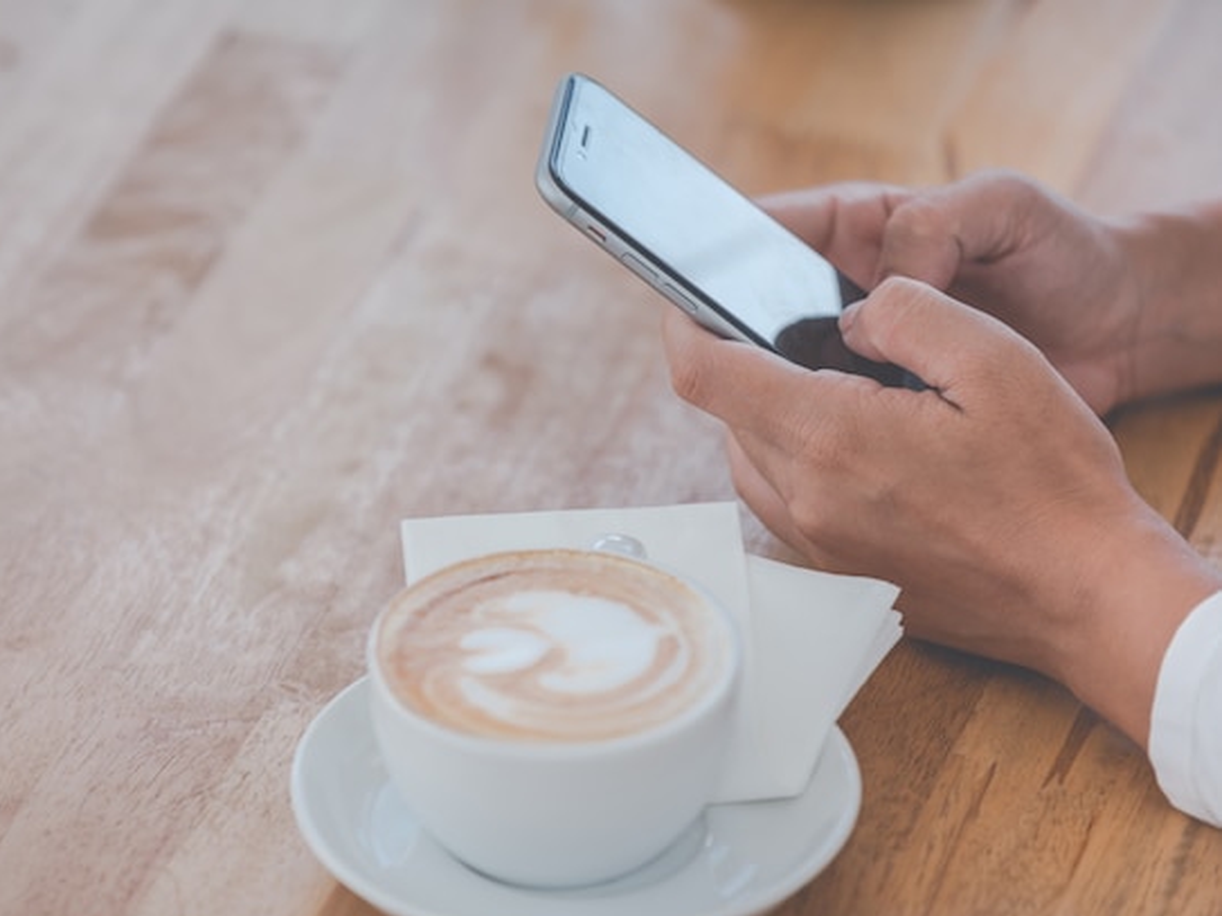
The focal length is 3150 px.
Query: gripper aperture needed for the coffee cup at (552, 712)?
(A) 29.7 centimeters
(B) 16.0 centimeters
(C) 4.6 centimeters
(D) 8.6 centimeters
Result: D
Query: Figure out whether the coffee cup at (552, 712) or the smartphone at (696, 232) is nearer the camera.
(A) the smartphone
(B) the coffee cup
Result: B
